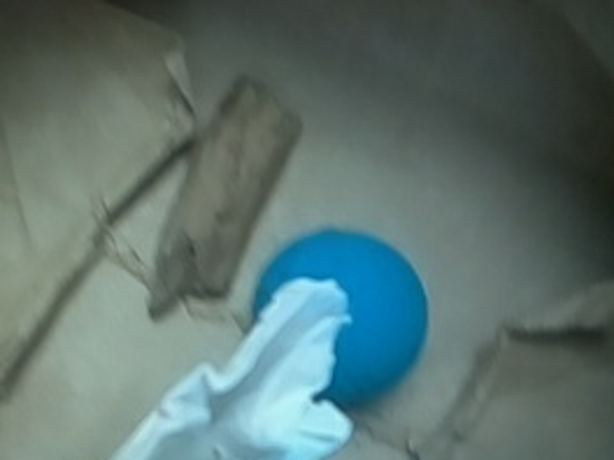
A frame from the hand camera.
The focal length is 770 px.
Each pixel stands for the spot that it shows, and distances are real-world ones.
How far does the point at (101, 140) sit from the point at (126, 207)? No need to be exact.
2 cm.

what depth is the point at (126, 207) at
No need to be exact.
21 cm.

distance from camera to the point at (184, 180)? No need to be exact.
20 cm.

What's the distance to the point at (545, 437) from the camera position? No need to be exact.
20 cm.

